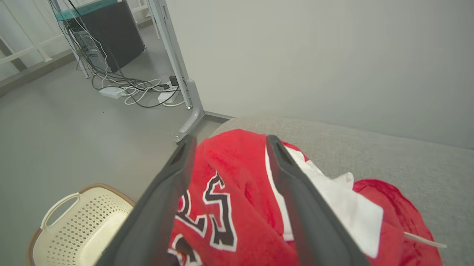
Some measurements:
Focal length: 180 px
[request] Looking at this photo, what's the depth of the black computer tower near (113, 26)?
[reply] About 1428 mm.
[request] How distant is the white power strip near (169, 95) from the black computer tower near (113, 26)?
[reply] About 916 mm.
